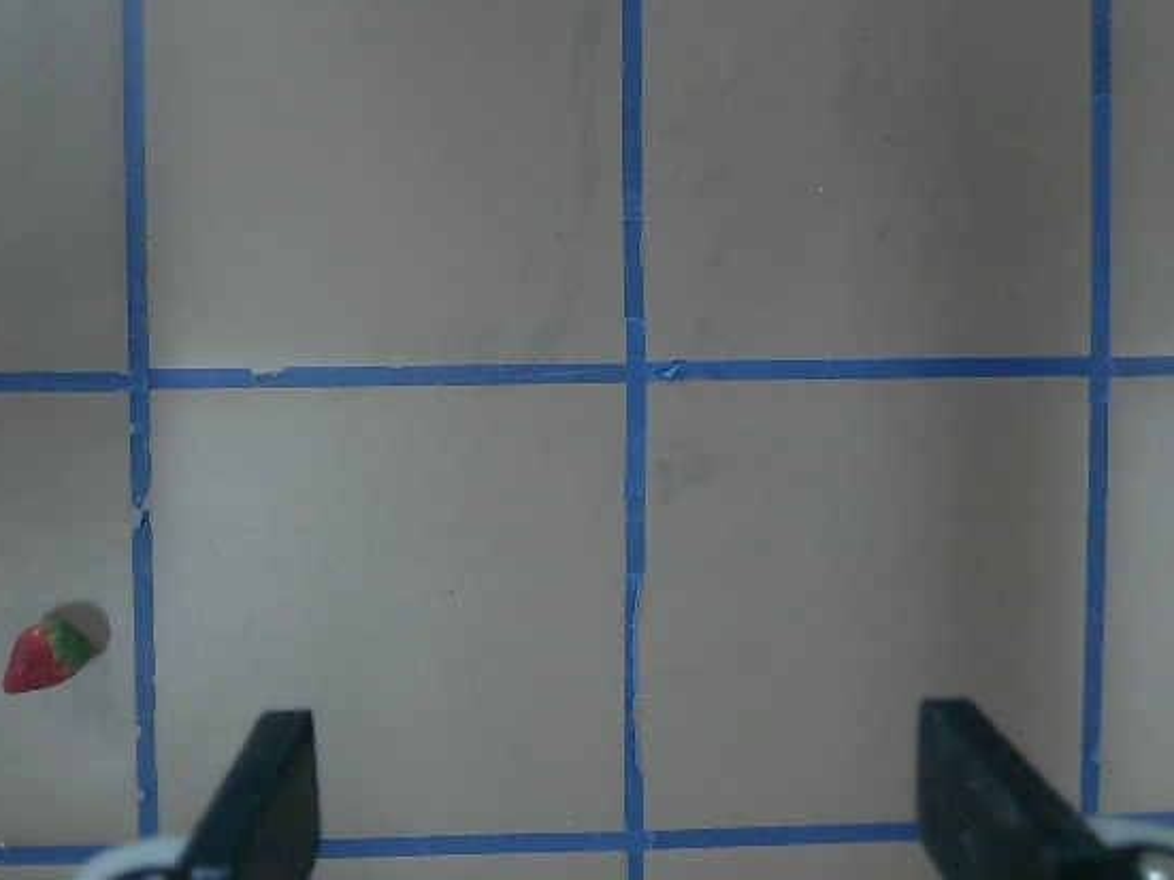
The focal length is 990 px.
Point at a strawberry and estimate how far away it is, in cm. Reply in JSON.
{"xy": [52, 646], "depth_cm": 46.8}
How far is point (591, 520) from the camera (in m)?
0.496
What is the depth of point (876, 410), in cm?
50.0
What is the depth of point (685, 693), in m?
0.501
